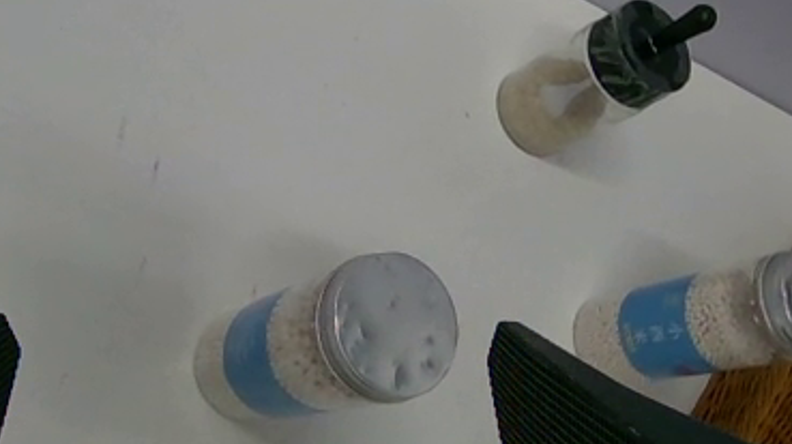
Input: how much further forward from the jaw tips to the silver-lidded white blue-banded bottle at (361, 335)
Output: 8.8 centimeters
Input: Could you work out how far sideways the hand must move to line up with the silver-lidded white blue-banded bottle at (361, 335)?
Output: right: 3.5 centimeters
